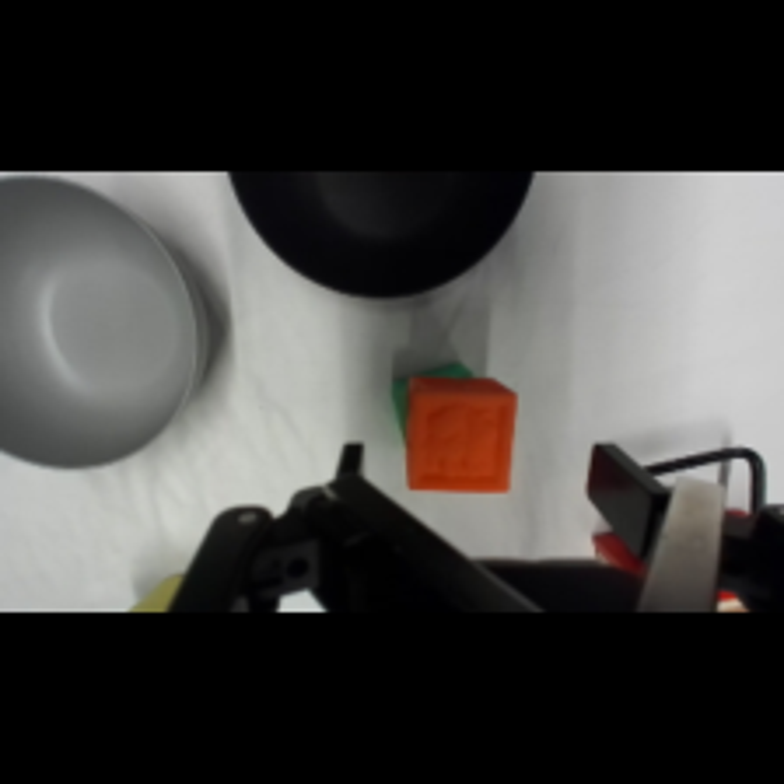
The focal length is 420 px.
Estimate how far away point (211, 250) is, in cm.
30.0
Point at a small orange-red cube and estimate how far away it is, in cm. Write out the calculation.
Location: (460, 435)
Endpoints: (407, 435), (512, 435)
Size in pixels = 512 − 407 = 105 px
True size ≈ 5.5 cm
Depth = focal length × true size / size in pixels = 420 × 5.5 / 105 = 22.0 cm
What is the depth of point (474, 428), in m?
0.222
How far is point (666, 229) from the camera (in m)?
0.295
